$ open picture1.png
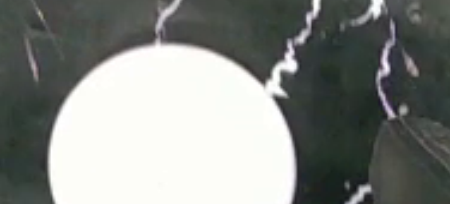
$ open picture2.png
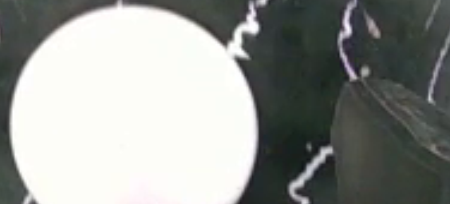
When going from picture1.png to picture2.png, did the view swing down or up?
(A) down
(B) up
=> (A)
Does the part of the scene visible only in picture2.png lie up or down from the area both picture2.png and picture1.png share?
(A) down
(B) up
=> (A)
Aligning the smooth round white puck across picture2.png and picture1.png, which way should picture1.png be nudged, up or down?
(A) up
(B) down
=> (A)
